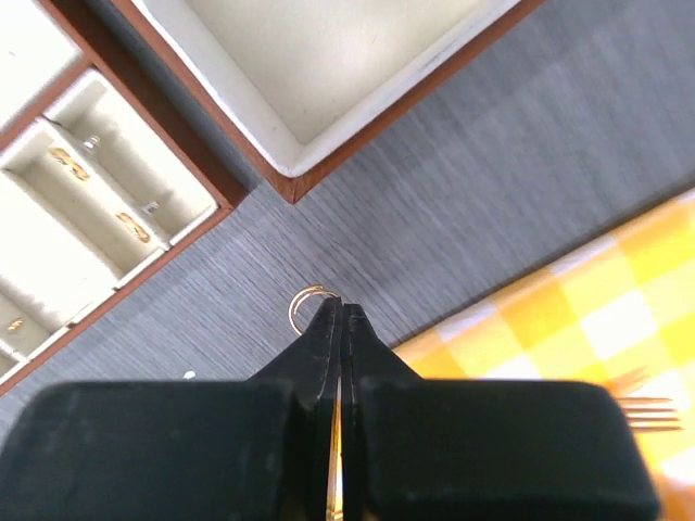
Tell me the distance from the viewpoint to the spot at (594,52). [centimeters] Return JSON.
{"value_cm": 14.7}

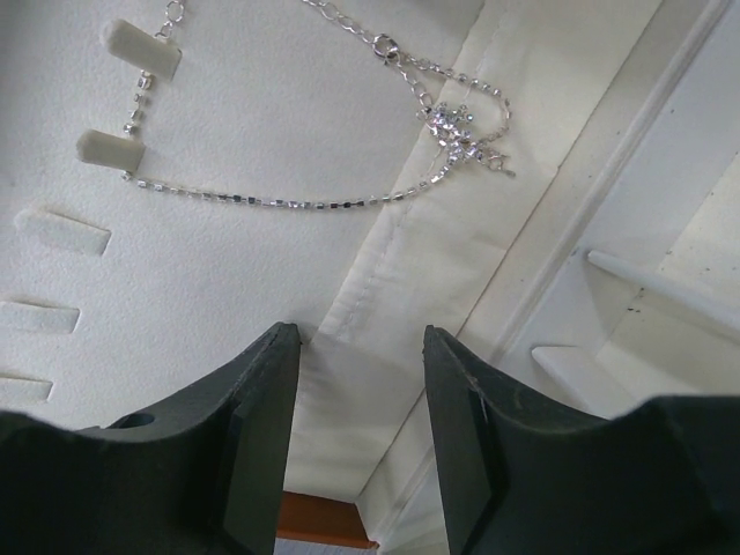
Tell me the distance from the viewpoint to the spot at (490,45). [centimeters] Return JSON.
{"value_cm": 12.3}

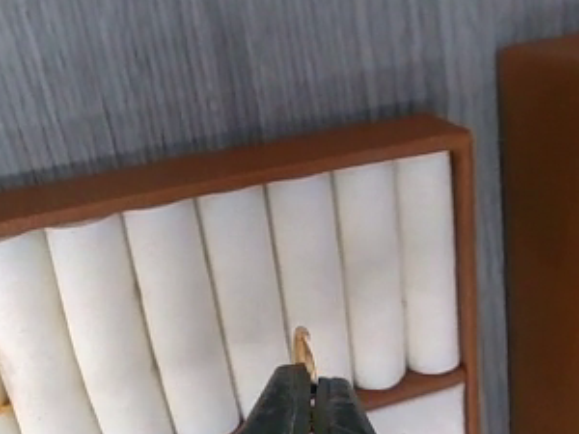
Tell me the distance from the viewpoint to the spot at (6,209). [centimeters] Return JSON.
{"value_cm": 15.0}

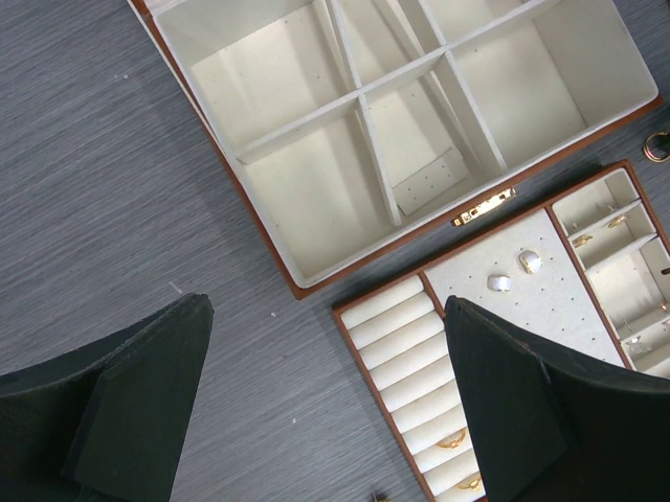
Tell me the distance from the viewpoint to the spot at (611,439). [centimeters] Return JSON.
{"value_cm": 6.1}

